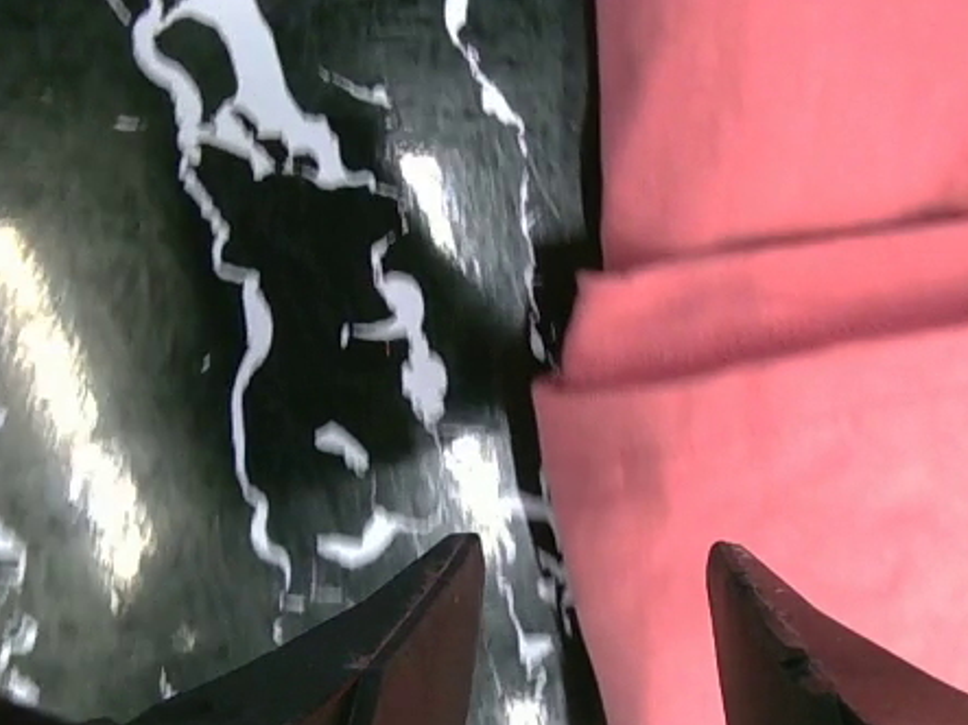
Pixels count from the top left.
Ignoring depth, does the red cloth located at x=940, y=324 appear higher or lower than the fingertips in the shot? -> higher
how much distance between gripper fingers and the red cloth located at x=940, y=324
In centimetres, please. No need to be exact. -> 9
